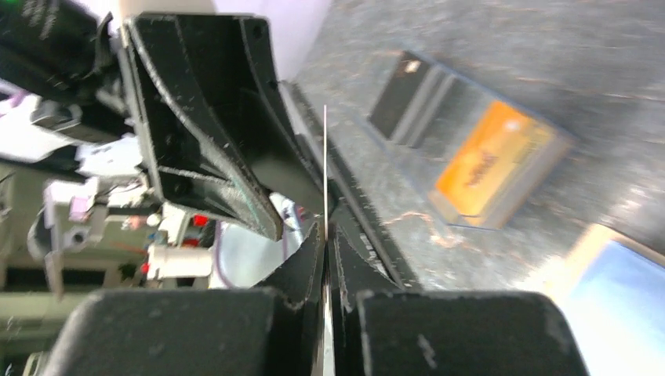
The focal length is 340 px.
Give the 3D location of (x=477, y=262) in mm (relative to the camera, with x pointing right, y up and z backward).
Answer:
(127, -64, -292)

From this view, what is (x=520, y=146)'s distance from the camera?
23.7 cm

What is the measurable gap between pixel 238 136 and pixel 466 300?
205 mm

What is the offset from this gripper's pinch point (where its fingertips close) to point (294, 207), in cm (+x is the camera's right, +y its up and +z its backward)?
(-6.3, -1.4, -44.5)

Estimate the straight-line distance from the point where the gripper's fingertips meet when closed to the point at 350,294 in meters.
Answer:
0.077

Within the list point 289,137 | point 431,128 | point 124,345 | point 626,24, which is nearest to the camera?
point 124,345

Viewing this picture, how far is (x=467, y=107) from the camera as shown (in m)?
0.327

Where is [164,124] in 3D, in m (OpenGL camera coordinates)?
(-0.089, 0.035, -0.181)

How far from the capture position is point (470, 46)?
33.7 centimetres

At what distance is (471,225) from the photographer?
29.3 cm

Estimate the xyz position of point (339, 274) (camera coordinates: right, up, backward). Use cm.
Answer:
(0.2, -2.2, -8.8)

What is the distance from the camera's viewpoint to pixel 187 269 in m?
0.943

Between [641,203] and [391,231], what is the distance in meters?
0.222

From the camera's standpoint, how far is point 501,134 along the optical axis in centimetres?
25.3

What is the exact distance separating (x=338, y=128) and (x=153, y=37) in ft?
1.247

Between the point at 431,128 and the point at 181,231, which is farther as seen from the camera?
the point at 181,231

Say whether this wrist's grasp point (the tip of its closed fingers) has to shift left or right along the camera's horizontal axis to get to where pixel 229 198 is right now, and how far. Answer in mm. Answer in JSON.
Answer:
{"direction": "left", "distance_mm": 54}

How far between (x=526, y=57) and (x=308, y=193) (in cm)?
23.0

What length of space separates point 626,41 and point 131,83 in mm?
313

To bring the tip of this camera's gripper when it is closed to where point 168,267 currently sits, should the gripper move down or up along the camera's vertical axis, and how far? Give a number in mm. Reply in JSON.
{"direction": "down", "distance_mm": 193}

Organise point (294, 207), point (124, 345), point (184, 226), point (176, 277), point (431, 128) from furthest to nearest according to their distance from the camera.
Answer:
point (184, 226) → point (176, 277) → point (294, 207) → point (431, 128) → point (124, 345)

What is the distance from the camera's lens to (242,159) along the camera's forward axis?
0.171 meters

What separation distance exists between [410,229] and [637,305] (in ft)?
0.642

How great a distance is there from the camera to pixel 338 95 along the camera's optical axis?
0.540 meters

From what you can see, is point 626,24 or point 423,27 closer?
point 626,24

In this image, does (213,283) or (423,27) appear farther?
(213,283)

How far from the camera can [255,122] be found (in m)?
0.206
